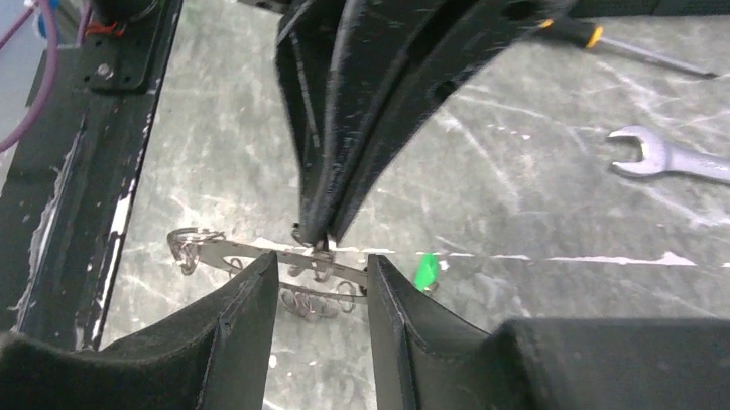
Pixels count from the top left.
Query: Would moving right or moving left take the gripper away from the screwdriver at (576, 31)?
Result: left
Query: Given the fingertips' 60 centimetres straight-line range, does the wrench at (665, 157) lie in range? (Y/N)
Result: Y
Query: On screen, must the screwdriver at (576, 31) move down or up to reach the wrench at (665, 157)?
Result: down
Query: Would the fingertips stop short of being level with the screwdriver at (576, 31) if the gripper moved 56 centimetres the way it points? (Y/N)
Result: N
